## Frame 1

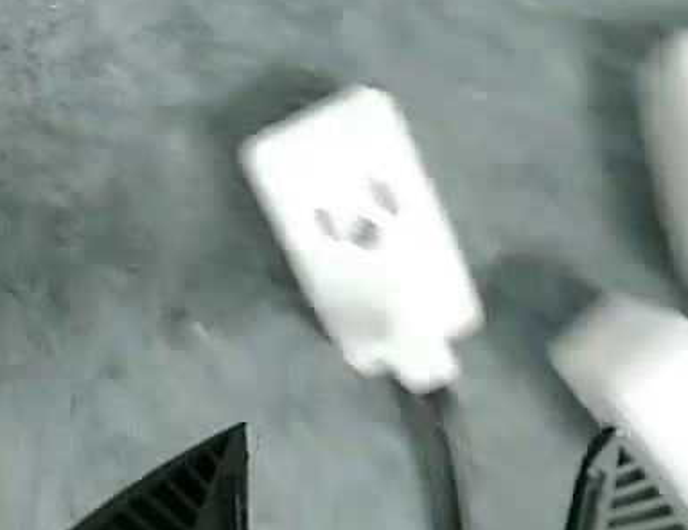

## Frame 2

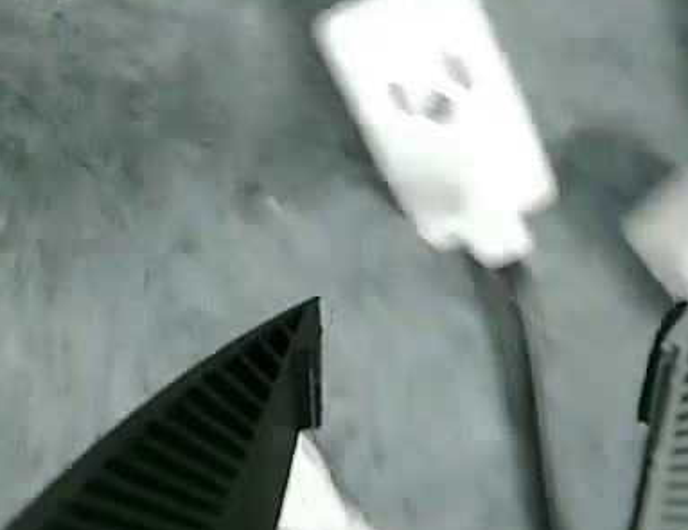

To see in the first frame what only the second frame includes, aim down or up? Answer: Down
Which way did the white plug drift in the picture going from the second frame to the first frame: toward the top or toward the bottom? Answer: Toward the bottom
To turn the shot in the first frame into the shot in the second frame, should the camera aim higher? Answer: No
